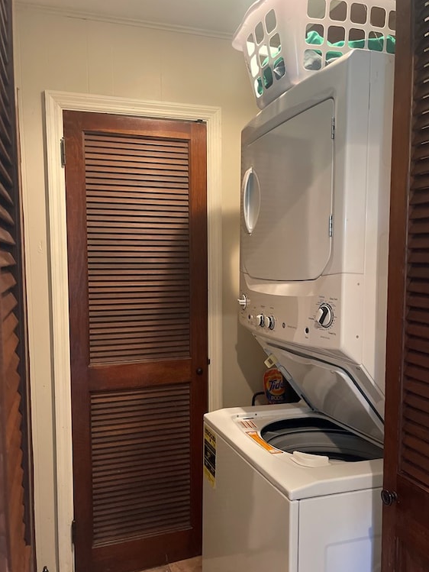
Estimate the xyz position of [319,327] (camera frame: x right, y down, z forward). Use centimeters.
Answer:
(26, 10, 125)

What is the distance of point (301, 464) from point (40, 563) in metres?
1.44

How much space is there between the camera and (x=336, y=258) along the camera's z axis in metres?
1.20

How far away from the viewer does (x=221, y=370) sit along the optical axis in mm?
2378

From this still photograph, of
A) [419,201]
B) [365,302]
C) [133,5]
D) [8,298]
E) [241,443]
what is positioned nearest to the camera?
[8,298]

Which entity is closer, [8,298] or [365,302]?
[8,298]

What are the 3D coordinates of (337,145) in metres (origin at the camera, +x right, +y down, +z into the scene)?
(0.29, -0.33, 1.20)

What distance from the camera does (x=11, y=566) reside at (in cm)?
63

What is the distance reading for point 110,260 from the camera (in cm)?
217

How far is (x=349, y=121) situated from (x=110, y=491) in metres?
1.85

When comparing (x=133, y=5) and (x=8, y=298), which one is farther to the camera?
(x=133, y=5)

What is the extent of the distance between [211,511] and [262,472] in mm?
490

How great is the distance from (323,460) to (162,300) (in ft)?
3.70

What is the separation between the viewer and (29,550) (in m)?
1.04

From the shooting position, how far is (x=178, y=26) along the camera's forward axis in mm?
2186

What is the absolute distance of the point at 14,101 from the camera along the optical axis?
3.17 ft

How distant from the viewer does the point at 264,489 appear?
4.35 ft

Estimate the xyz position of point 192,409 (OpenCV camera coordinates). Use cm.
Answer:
(-10, 58, 233)

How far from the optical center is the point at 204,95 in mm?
2271

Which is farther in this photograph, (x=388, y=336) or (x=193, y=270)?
(x=193, y=270)

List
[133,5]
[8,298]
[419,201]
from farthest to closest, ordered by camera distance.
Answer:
1. [133,5]
2. [419,201]
3. [8,298]

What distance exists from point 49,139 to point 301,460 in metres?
1.56

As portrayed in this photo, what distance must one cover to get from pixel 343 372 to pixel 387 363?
0.21m
